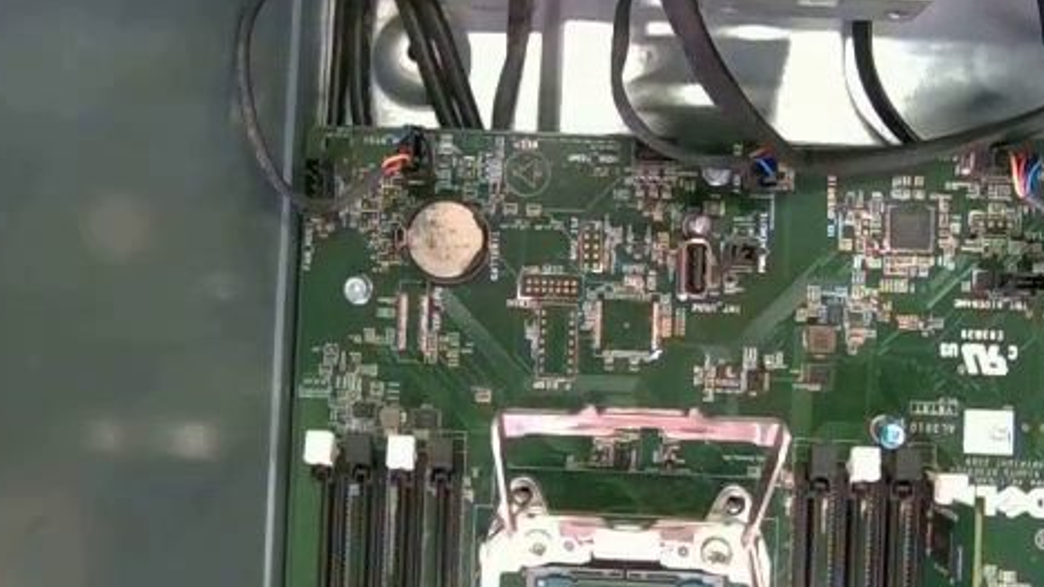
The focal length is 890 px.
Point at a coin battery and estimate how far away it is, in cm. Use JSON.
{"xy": [447, 233], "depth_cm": 23.1}
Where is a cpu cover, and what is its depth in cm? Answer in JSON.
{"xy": [639, 416], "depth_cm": 23.3}
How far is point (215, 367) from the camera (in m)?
0.195
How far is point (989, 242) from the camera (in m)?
0.233
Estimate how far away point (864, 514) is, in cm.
22.7
